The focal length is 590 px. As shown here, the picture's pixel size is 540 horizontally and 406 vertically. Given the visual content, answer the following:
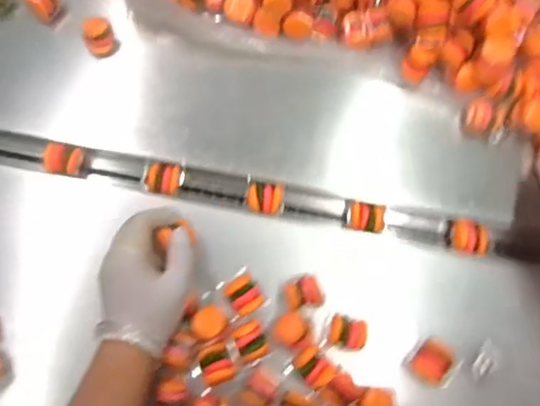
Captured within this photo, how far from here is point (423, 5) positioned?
1.893 ft

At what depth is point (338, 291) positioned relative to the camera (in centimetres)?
60.7

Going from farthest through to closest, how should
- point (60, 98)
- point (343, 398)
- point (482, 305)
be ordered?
1. point (60, 98)
2. point (482, 305)
3. point (343, 398)

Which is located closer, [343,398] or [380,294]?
[343,398]

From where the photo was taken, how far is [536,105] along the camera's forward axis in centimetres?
58.9

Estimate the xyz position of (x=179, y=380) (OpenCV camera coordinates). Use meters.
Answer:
(-0.078, 0.153, 0.519)

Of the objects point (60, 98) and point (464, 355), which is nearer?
point (464, 355)

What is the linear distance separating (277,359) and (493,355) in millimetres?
201

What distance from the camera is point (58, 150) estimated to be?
57.2 centimetres

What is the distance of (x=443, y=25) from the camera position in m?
0.578

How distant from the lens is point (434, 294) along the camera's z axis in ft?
1.956

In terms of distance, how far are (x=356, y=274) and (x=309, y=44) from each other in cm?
24.2

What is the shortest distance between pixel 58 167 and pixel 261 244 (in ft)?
0.701

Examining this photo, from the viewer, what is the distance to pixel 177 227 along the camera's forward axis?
0.526 m

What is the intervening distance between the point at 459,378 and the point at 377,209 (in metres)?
0.173

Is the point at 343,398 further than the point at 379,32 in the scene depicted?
No

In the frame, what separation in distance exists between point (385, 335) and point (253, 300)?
0.465ft

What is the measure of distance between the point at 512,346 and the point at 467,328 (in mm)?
41

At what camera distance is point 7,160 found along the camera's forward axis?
1.972ft

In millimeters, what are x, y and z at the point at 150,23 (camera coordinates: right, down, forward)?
(-128, -193, 626)

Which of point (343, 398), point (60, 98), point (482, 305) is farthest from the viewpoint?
point (60, 98)

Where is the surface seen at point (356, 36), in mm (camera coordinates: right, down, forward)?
(88, -170, 604)

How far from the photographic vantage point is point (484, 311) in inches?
22.78
